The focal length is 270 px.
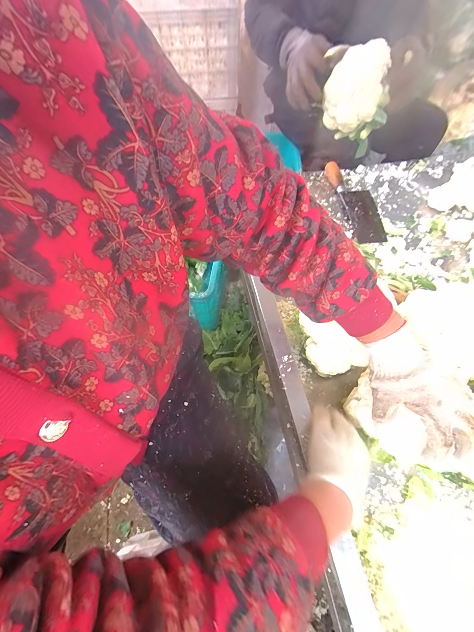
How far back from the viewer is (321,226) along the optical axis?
0.303m

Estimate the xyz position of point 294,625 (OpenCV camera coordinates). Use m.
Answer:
(0.043, 0.232, 0.196)

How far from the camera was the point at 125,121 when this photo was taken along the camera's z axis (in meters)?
0.140

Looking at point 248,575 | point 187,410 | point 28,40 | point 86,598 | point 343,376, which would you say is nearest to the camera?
point 28,40

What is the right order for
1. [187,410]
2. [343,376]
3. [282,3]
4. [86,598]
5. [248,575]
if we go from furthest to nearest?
1. [282,3]
2. [343,376]
3. [187,410]
4. [248,575]
5. [86,598]

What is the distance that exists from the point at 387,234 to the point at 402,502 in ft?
1.899

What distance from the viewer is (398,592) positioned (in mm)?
362

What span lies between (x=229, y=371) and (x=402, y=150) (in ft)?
2.934

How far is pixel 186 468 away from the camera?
32.9 centimetres

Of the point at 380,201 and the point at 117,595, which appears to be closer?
the point at 117,595

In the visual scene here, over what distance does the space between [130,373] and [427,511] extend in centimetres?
50.4

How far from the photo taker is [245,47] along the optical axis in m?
1.193

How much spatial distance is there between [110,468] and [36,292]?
0.137 meters

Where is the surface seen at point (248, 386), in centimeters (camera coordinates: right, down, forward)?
(3.4, 21.9, 82.1)

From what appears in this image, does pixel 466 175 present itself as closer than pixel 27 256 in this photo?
No

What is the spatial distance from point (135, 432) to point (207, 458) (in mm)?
150

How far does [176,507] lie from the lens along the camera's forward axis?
12.68 inches

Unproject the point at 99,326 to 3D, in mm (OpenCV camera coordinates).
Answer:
(-89, 7, 172)

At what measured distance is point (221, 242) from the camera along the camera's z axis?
267 mm

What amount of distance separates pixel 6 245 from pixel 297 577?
30.7 centimetres

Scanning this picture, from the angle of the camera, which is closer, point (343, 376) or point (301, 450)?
point (301, 450)

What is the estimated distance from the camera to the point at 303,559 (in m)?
0.225

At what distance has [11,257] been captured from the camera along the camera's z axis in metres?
0.137
